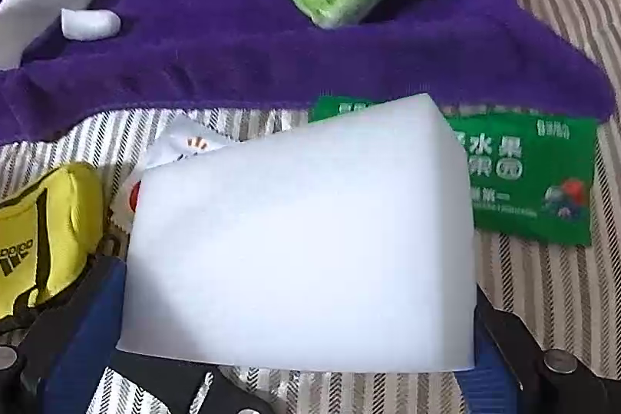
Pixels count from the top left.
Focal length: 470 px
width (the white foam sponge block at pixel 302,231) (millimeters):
50
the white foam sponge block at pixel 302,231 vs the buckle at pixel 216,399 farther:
buckle
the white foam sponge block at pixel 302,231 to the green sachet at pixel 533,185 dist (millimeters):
120
